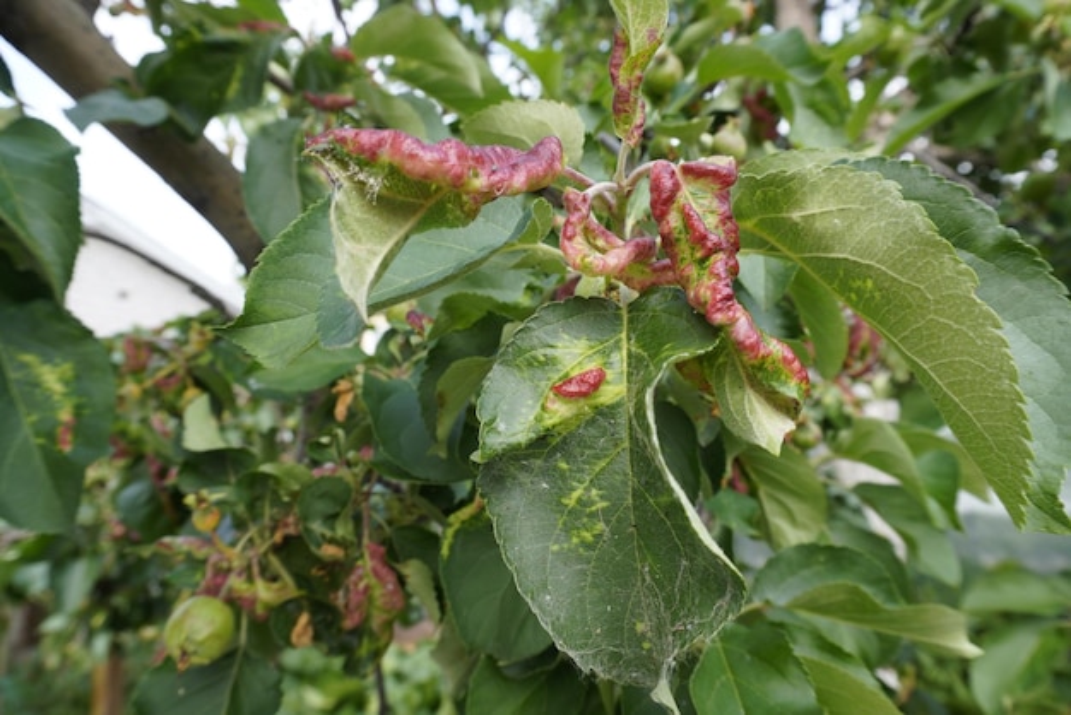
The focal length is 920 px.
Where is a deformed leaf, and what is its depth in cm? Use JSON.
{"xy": [601, 488], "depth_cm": 18.6}
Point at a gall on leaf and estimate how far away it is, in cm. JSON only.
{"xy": [450, 161], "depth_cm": 16.9}
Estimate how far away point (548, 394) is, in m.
0.19
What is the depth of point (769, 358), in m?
0.18
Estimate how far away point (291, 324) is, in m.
0.21
